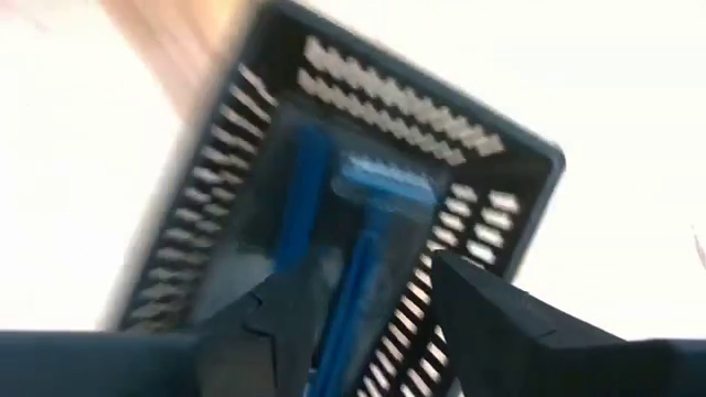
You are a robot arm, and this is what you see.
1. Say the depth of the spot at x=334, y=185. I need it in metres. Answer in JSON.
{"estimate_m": 0.151}
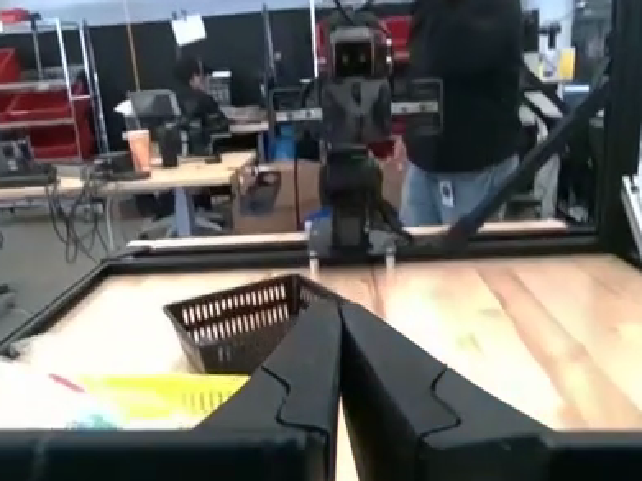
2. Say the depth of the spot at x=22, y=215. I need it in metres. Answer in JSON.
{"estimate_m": 4.814}
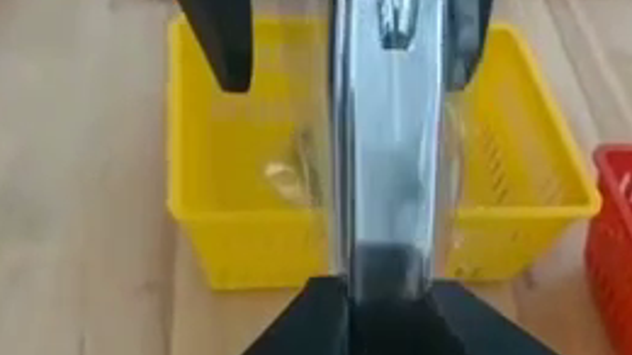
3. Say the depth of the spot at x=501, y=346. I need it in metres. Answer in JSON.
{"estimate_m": 0.082}
